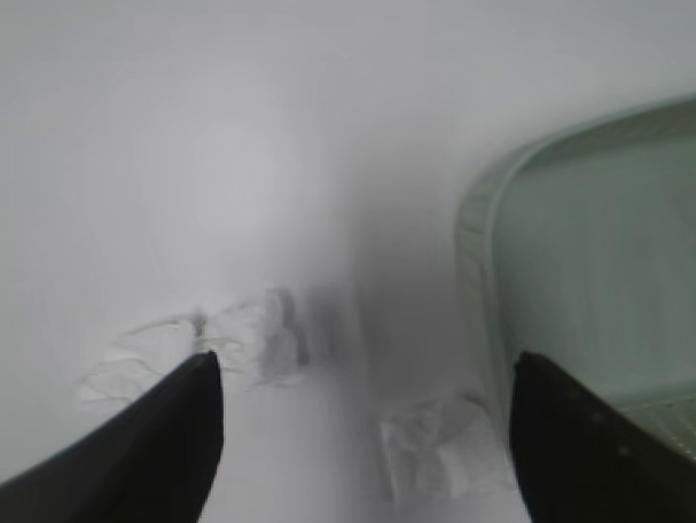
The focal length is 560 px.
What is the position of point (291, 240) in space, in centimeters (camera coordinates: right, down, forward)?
(-2.5, -0.9, 25.0)

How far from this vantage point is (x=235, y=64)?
228 mm

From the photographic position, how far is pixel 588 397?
0.319 ft

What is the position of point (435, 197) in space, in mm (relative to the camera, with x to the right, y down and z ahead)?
(39, -28, 248)

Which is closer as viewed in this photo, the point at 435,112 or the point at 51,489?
the point at 51,489

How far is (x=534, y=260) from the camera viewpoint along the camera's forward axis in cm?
24.3

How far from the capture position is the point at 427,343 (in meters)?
0.255

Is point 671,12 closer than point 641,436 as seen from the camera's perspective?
No

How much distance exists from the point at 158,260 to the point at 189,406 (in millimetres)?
150

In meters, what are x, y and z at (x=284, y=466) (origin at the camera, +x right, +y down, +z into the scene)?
(-0.028, 0.092, 0.256)

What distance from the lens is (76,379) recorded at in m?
0.240

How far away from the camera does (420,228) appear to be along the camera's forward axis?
0.249 meters

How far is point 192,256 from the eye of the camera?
0.244 metres

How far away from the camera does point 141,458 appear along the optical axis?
0.082 metres

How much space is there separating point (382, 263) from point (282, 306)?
49 mm

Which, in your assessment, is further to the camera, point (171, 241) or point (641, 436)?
point (171, 241)

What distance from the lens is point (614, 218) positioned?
0.241 m

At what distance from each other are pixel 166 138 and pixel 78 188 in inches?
1.61

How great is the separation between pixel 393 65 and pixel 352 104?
0.023m

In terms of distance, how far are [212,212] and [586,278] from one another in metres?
0.164

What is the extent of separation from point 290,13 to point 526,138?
4.50 inches
